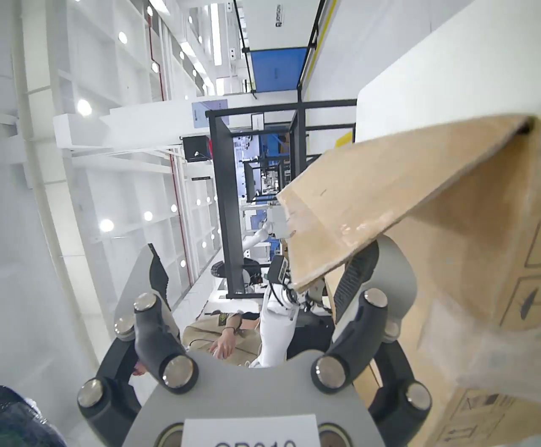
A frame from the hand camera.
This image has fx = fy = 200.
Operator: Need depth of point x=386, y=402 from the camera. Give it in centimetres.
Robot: 6.7 centimetres
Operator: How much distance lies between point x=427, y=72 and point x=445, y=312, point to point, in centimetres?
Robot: 38.2 centimetres
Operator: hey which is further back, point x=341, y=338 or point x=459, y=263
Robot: point x=459, y=263
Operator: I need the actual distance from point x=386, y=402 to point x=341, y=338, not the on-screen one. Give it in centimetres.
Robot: 3.0 centimetres
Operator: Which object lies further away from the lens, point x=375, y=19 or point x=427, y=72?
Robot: point x=375, y=19
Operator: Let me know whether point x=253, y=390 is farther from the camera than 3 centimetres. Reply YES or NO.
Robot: YES
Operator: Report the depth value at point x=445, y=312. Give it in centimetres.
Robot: 12.0 centimetres
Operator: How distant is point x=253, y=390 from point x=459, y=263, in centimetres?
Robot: 12.8 centimetres
